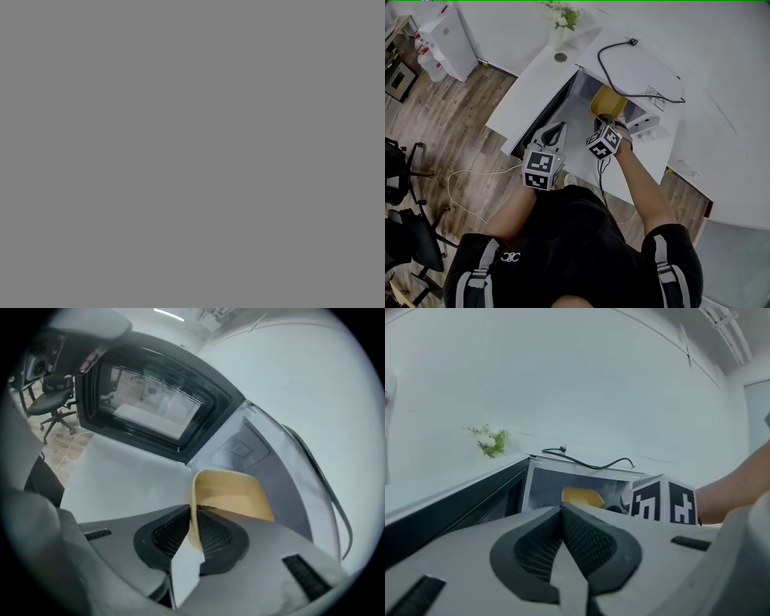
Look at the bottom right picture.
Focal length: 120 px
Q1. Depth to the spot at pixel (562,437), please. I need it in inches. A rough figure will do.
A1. It's 25in away.

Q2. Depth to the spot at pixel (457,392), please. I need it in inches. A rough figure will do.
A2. It's 17in away.

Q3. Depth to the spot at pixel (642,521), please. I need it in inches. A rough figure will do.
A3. It's 3in away.

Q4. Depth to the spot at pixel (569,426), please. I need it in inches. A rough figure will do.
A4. It's 25in away.

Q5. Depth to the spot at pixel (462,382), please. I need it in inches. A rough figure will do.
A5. It's 17in away.

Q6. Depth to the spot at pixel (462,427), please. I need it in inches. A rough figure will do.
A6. It's 19in away.

